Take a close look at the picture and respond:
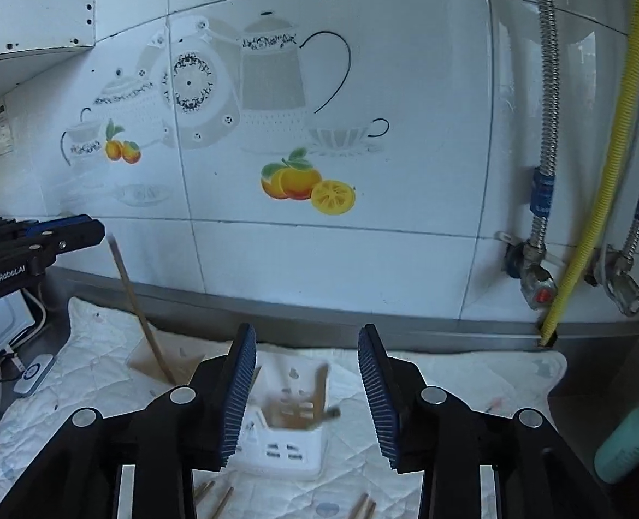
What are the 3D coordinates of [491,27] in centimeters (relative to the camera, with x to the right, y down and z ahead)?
(16.3, -21.2, 22.7)

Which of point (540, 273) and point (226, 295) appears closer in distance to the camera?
point (540, 273)

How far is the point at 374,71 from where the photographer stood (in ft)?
0.901

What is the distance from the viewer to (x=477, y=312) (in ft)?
1.230

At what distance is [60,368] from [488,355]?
0.653 metres

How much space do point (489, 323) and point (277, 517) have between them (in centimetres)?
33.0

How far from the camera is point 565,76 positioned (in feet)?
0.745

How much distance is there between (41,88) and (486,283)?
689 mm

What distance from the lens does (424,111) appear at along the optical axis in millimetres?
283

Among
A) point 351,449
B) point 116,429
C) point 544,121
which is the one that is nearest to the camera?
point 116,429

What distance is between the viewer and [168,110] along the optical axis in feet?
1.079

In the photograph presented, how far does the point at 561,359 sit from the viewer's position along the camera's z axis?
13.26 inches

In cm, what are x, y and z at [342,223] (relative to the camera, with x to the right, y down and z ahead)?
(2.4, -3.8, 35.7)

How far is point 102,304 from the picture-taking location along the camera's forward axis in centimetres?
48.3

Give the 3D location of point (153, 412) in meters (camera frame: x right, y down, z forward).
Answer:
(-0.040, 0.038, 0.068)

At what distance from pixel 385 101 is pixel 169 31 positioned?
0.250 metres

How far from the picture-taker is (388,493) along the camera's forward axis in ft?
0.972

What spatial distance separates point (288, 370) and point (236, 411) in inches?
9.23

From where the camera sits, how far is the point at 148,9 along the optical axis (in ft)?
0.881

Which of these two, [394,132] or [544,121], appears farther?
[394,132]

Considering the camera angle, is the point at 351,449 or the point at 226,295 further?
the point at 226,295

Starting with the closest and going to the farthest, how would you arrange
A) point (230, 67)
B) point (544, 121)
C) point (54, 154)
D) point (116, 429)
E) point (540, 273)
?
point (116, 429) < point (544, 121) < point (540, 273) < point (230, 67) < point (54, 154)

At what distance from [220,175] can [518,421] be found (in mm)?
359
